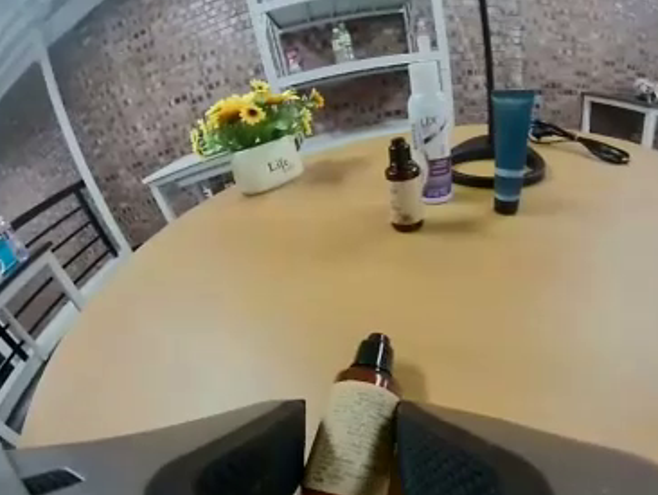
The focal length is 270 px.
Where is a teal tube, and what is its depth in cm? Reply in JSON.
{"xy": [511, 103], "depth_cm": 19.0}
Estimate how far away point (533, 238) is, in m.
0.209
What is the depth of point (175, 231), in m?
0.414
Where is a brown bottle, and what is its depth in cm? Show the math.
Position in the image: (407, 211)
Opposite edges: (399, 137), (408, 230)
Apparent span = √((408 - 399)² + (230 - 137)²) = 93 px
Real span ≈ 8.4 cm
Distance = focal length × real span / apparent span = 270 × 8.4 / 93 = 24.4 cm
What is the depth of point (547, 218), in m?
0.228
